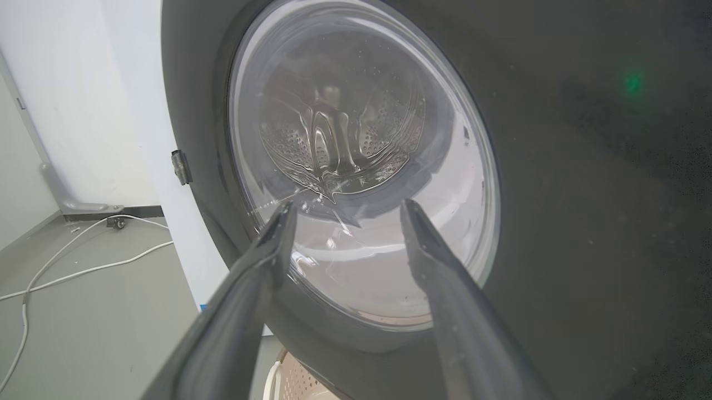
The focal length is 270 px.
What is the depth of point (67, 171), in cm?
93.3
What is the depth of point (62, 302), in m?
0.705
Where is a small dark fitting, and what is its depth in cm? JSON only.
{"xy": [181, 166], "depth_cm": 36.7}
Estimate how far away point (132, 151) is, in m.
0.934
